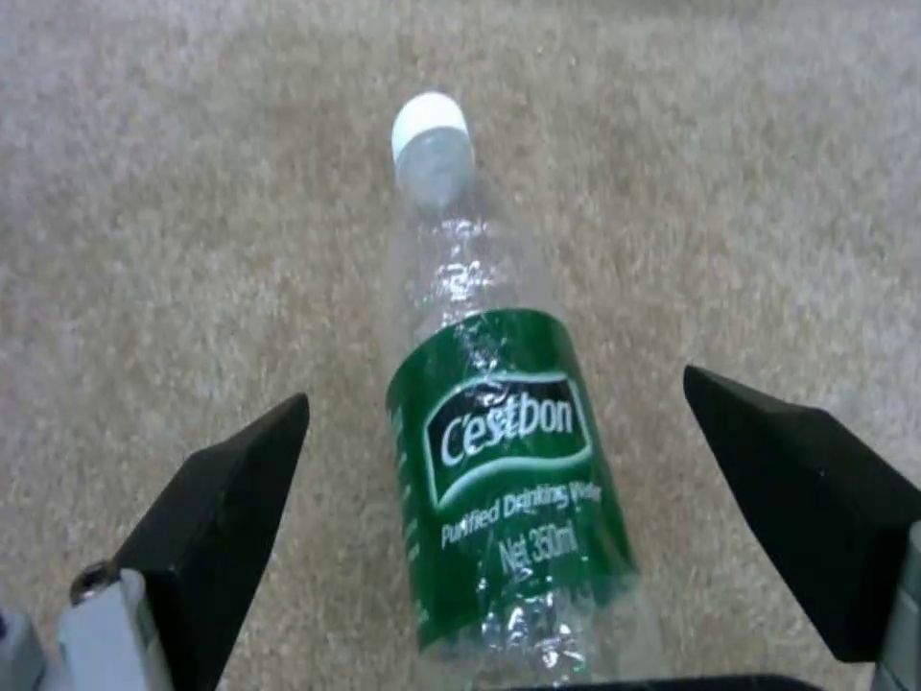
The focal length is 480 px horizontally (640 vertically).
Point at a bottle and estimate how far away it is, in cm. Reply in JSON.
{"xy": [526, 586], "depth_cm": 10.0}
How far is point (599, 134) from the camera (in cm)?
23.2
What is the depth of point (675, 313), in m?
0.20
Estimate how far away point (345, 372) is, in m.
0.18
